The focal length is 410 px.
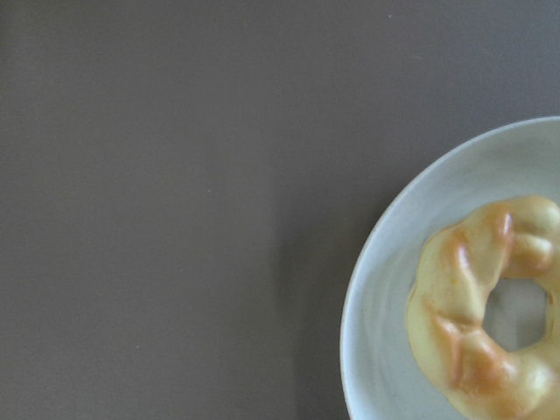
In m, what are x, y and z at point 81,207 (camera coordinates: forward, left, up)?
(0.208, 0.101, 0.002)

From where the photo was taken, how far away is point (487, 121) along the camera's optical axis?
8.51 inches

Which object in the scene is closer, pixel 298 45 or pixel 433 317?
pixel 433 317

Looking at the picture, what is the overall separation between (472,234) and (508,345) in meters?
0.066

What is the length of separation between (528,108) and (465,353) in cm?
13.3

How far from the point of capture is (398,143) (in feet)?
0.703

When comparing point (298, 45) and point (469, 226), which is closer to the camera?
point (469, 226)

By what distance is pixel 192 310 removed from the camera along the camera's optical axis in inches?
8.26

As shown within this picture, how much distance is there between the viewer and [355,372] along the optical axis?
0.638ft

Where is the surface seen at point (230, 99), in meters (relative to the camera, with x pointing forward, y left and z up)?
(0.211, 0.026, 0.059)

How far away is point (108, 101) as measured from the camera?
0.684 ft

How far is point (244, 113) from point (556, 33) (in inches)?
6.82

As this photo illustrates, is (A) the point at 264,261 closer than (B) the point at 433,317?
No

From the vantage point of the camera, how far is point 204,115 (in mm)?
210

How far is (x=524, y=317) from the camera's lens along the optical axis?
0.207 m

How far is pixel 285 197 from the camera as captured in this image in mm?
212

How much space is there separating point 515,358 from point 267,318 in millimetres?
118

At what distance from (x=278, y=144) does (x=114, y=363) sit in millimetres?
140

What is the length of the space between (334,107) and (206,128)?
6.7 cm

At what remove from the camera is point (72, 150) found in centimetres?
20.8

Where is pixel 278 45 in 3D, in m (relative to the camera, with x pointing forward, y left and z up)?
(0.212, 0.001, 0.087)
